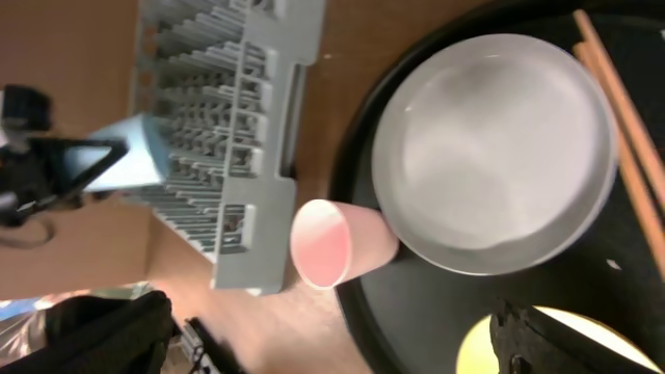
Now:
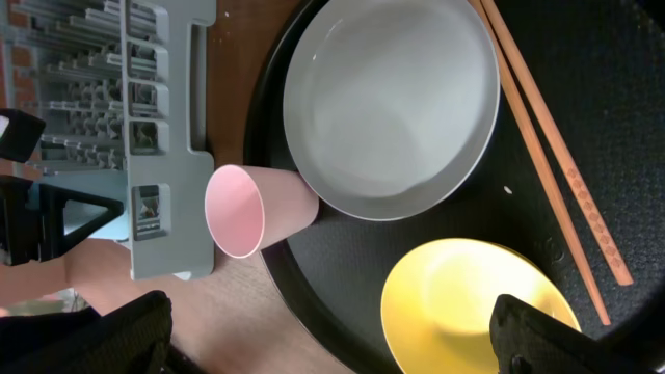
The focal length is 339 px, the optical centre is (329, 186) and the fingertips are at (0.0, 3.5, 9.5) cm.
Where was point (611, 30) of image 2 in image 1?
out of view
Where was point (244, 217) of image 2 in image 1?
[328, 250]
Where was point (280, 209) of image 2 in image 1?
[363, 247]
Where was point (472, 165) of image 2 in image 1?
[572, 233]
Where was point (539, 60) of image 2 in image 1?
out of view
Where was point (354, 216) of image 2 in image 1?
[434, 264]
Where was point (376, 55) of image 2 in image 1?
[474, 111]
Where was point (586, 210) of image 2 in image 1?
out of view
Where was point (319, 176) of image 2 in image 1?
[402, 219]
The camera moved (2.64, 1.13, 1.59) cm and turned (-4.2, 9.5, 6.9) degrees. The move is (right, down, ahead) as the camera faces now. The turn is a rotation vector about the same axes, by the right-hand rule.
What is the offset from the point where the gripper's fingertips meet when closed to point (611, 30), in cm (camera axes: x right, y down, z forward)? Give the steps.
In image 1: out of view, so can't triangulate
Depth ≈ 19.1 cm
Right of the camera ≈ 16.1 cm
Down from the camera ≈ -8.9 cm
Offset = (right, down, depth) − fingertips = (16.1, -8.9, 19.1) − (0.0, 3.5, 9.5) = (16.1, -12.4, 9.6) cm
Between the fingers? no
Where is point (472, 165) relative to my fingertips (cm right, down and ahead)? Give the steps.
In image 1: (572, 233)
Lens distortion: small, but the parallax is too slight for a reliable depth
Depth ≈ 22.5 cm
Right of the camera = (x − centre x) × depth ÷ focal length = (472 − 329) × 22.5 ÷ 339 = 9.5 cm
Down from the camera = (y − centre y) × depth ÷ focal length = (165 − 186) × 22.5 ÷ 339 = -1.4 cm
Offset = (right, down, depth) − fingertips = (9.5, -1.4, 22.5) − (0.0, 3.5, 9.5) = (9.5, -4.9, 13.0) cm
Between the fingers? no
